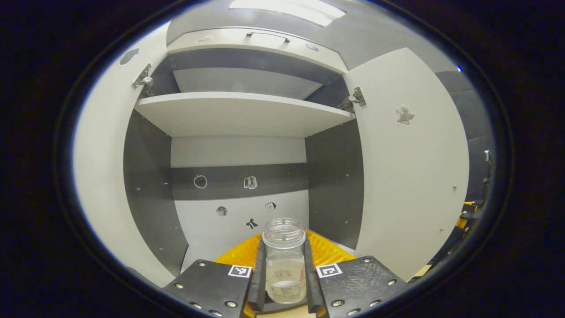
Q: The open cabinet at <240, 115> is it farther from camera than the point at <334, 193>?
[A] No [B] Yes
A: [A]
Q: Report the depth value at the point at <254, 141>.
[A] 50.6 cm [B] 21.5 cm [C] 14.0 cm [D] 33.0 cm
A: [A]
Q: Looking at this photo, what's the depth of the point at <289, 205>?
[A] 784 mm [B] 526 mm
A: [B]
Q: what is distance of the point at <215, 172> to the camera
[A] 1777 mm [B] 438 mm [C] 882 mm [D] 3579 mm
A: [B]
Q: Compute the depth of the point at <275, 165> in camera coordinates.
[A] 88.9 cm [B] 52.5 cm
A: [B]
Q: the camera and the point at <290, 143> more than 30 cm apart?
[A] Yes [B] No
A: [A]
